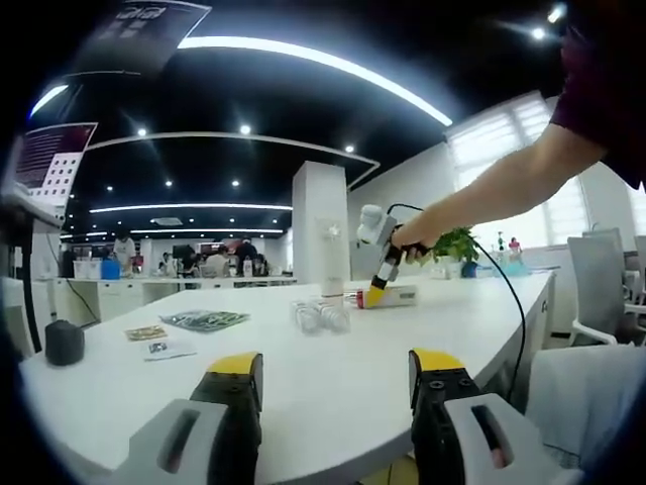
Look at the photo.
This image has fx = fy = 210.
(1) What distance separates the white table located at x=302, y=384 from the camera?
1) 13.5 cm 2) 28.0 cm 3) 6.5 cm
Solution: 1
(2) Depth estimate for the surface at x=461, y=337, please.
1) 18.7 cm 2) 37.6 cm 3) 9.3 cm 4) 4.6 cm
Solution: 1
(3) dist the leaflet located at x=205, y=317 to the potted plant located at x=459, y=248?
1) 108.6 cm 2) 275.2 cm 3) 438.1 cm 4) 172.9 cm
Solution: 1
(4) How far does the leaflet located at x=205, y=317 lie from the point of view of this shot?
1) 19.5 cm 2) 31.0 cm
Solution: 2
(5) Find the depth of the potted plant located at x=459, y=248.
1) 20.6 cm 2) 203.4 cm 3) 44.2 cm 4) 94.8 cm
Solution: 4
